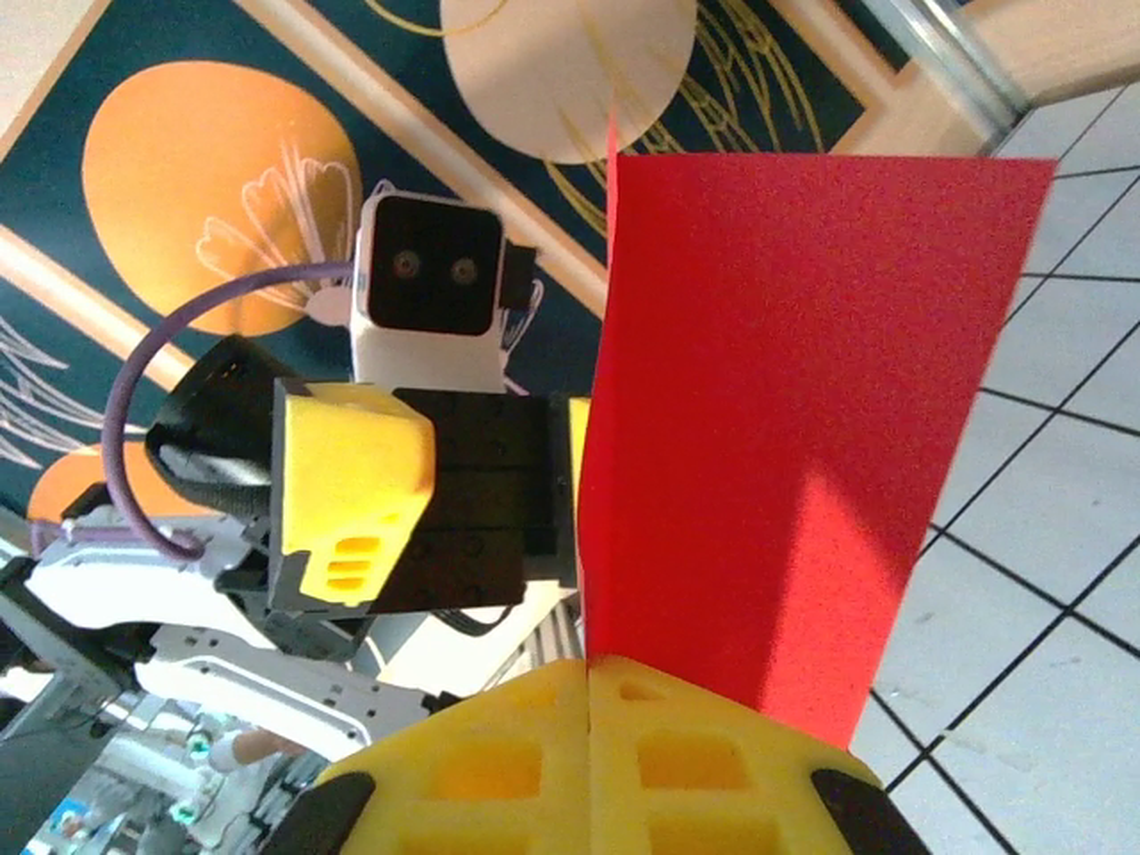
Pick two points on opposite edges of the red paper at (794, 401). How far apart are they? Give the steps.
Actual size ≈ 5.4 cm
Endpoints: (603, 335), (949, 455)
Size in pixels = sqrt((949 - 603)^2 + (455 - 335)^2) = 366 px
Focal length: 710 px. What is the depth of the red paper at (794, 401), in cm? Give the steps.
Distance = focal length * actual size / size in pixels = 710 * 5.4 / 366 = 10.5 cm
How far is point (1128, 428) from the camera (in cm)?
38.0
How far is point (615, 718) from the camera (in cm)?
7.2
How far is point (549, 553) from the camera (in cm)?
23.3
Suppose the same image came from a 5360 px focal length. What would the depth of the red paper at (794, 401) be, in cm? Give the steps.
Distance = focal length * actual size / size in pixels = 5360 * 5.4 / 366 = 79.1 cm
